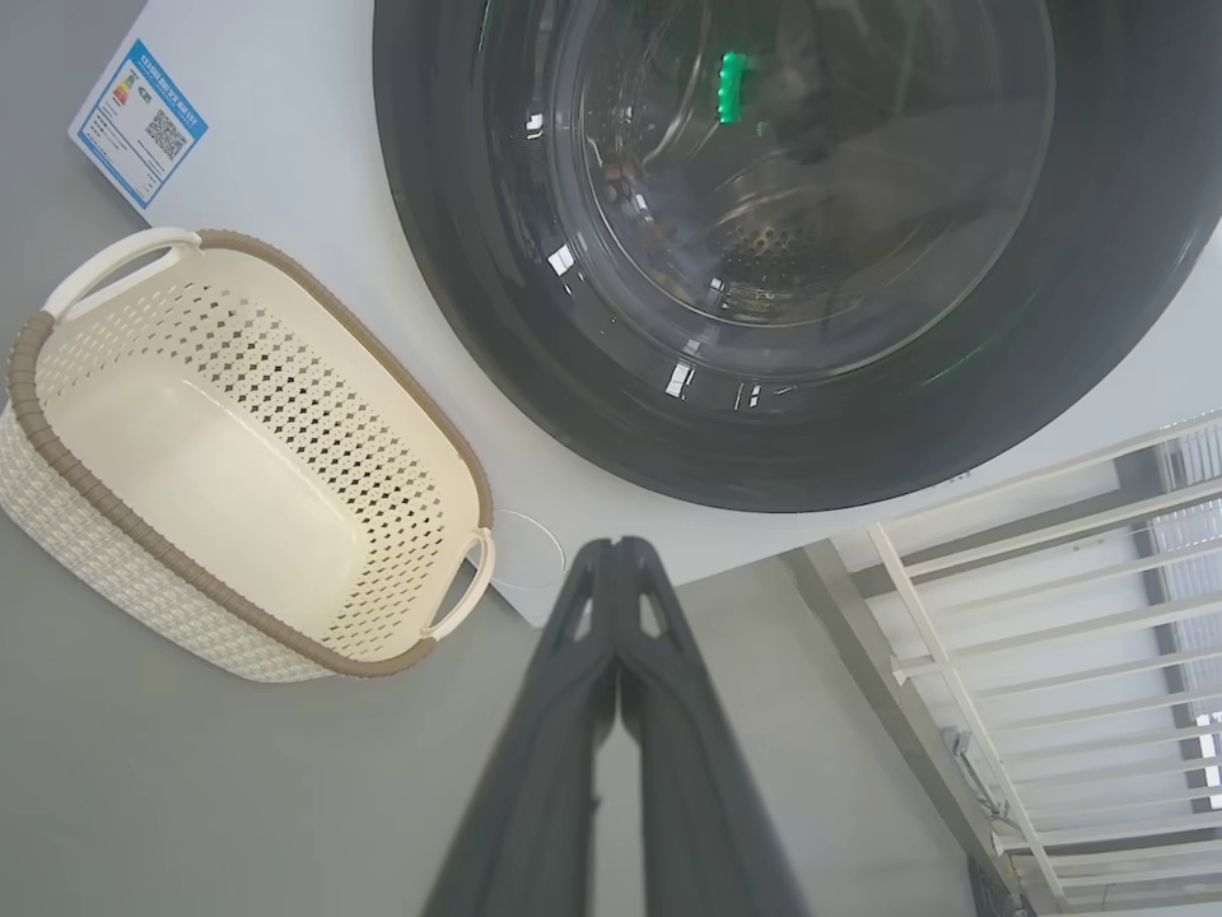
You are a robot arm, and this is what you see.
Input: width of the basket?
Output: 279 millimeters
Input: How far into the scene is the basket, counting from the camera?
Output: 472 millimeters
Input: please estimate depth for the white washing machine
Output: 418 millimeters
